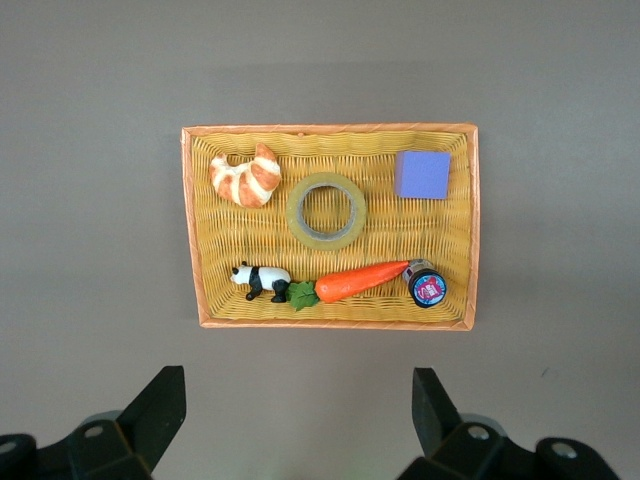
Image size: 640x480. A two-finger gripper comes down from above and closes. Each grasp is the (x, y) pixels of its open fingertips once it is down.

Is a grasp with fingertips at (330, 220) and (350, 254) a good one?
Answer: Yes

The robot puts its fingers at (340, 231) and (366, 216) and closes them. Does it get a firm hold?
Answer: No

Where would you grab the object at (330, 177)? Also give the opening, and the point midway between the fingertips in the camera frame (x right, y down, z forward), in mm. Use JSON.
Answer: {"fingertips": [[339, 217], [366, 230]], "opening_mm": 44, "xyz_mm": [44, -30, 573]}

